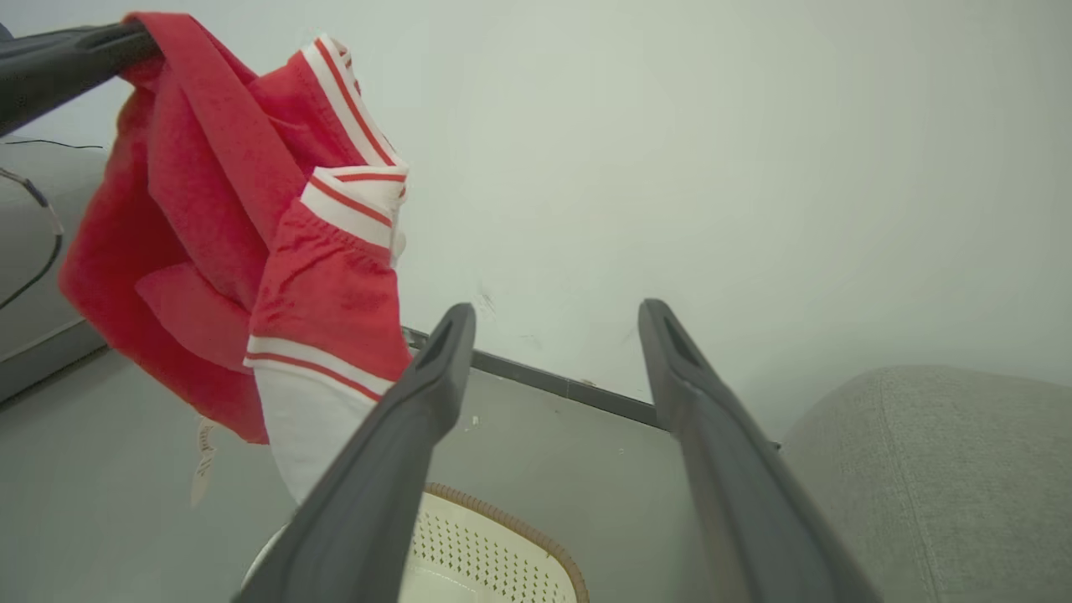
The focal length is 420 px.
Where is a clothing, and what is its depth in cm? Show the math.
Location: (229, 273)
Edge pixels: (90, 205), (396, 291)
Span in pixels = sqrt((396 - 90)**2 + (291 - 205)**2) = 318 px
True span ~ 13.7 cm
Depth = focal length * true span / span in pixels = 420 * 13.7 / 318 = 18.1 cm
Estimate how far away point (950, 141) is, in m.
0.338
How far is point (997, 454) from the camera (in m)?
0.243
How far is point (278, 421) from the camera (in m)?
0.182
